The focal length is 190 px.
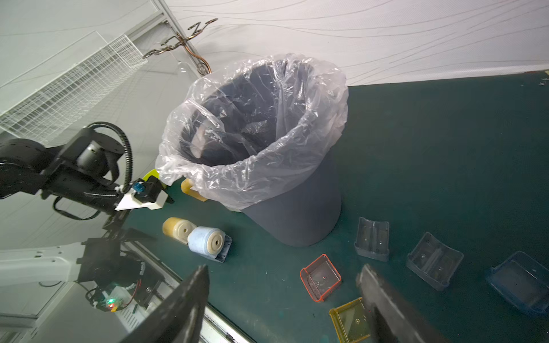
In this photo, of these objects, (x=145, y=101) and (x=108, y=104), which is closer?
(x=108, y=104)

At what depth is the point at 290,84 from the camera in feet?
1.03

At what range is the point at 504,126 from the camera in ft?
1.35

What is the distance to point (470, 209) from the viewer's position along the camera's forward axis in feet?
1.15

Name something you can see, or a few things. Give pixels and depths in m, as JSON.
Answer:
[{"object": "red tray", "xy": [320, 277], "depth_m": 0.375}, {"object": "yellow tray", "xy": [348, 324], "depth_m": 0.318}]

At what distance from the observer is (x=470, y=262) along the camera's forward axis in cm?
30.8

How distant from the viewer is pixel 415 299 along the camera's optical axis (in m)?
0.31

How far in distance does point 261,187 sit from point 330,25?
0.56m

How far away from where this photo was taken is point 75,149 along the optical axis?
337 mm

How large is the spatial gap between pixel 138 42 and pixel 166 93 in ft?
0.60

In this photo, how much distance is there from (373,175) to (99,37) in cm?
91.9

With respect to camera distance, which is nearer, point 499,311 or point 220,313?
point 499,311

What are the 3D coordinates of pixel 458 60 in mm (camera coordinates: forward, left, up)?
(516, -473, 267)

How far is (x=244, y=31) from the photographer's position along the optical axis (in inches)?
27.12

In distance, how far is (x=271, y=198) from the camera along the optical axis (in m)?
0.26

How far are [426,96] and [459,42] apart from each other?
0.13m

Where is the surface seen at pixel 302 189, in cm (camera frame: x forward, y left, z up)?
(27.8, -3.1, -3.0)

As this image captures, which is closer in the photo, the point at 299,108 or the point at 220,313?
the point at 299,108
